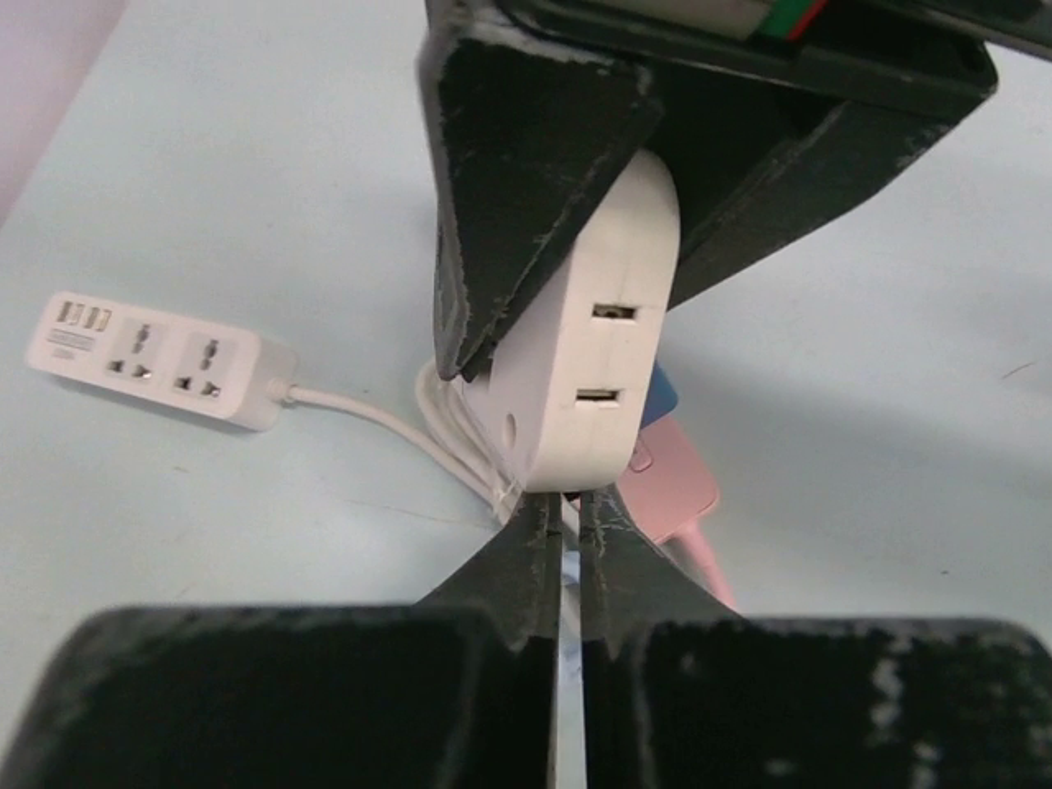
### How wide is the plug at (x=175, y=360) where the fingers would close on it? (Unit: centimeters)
4.9 centimetres

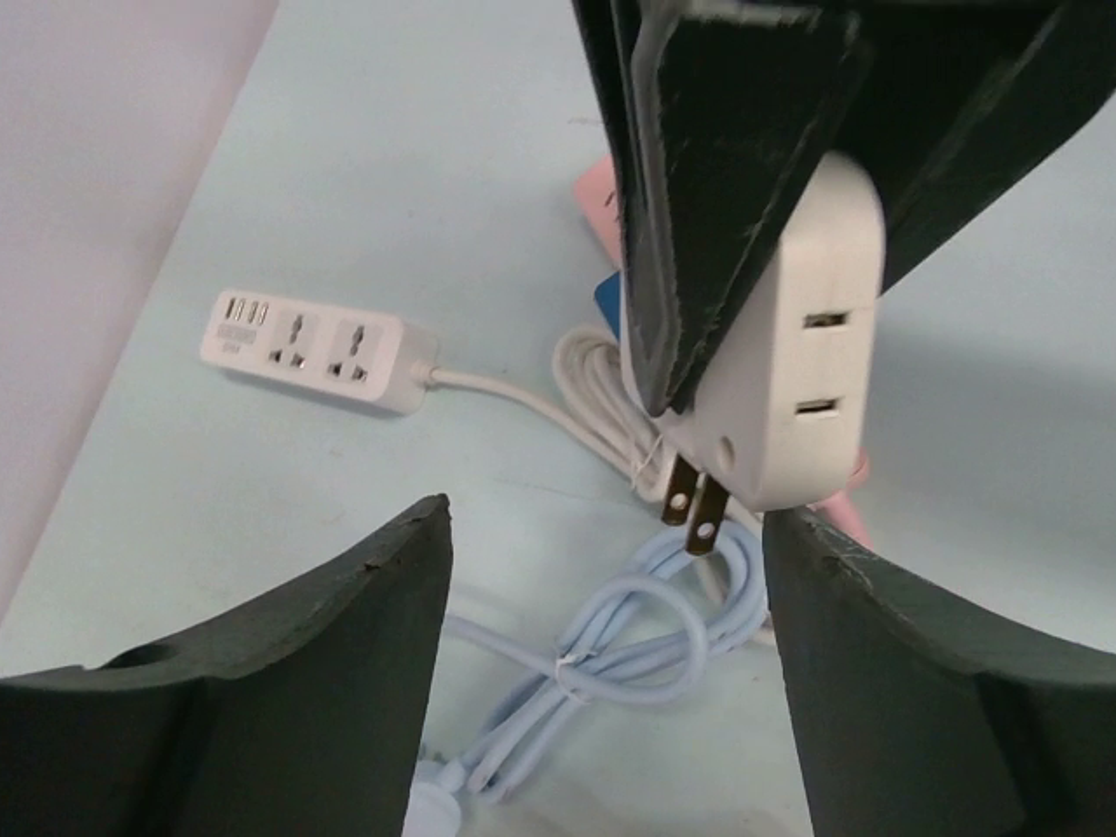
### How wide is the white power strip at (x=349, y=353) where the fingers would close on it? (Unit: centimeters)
5.0 centimetres

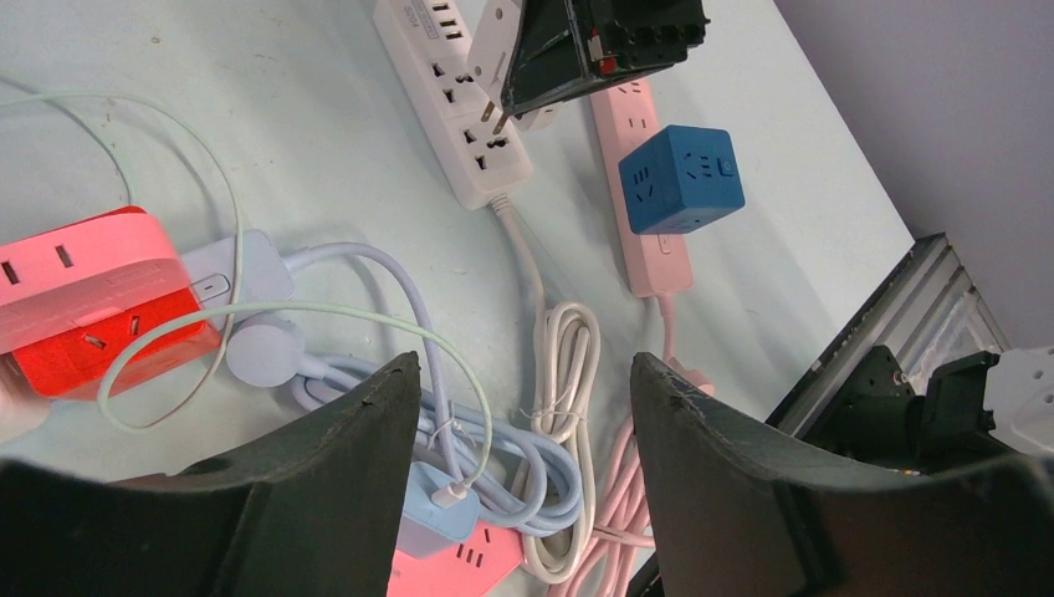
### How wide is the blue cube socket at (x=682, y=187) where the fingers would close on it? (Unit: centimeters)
8.1 centimetres

